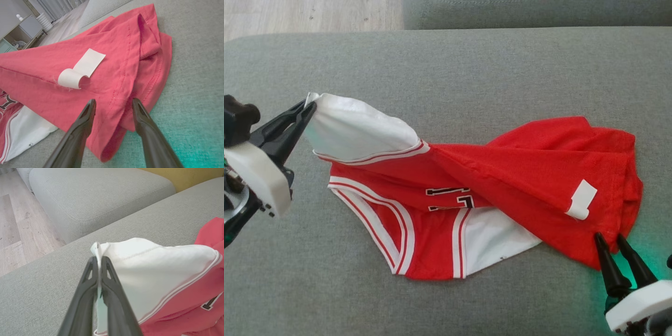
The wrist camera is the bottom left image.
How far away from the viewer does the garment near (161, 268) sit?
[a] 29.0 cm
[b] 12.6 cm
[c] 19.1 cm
b
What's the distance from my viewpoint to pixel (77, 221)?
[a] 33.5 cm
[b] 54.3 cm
b
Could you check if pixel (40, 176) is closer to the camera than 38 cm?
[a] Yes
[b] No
b
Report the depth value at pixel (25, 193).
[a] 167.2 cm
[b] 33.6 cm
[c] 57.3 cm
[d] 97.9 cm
a
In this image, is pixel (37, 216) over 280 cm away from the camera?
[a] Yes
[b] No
b
